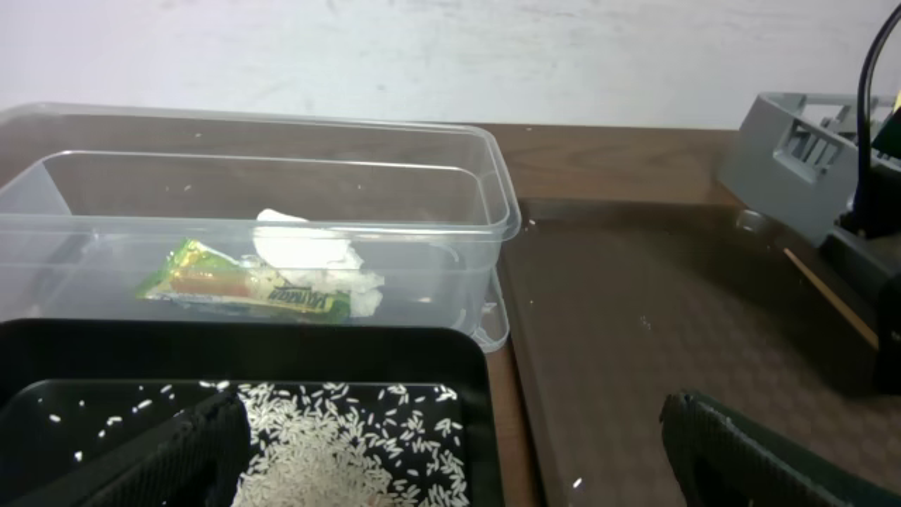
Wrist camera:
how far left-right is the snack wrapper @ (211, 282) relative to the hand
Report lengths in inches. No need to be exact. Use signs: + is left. +5
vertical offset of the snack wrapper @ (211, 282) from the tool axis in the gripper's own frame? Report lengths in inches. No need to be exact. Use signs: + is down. +2
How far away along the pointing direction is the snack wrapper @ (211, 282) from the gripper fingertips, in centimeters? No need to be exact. 15
